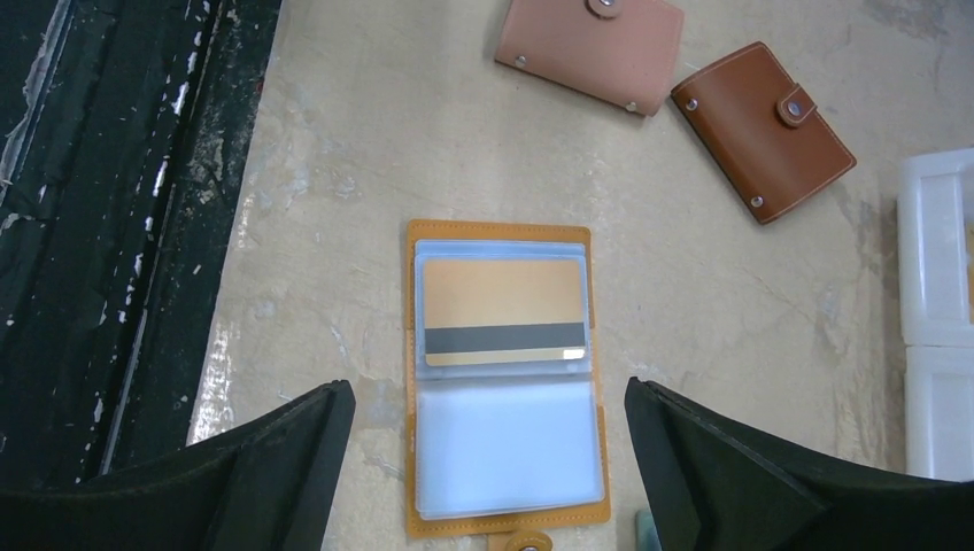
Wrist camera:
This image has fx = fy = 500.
the white plastic two-compartment tray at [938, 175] horizontal side vs hand: right
fingertips to the orange-yellow credit card (m): 0.119
jaw tip to the card holder at [505, 418] distance (m): 0.112
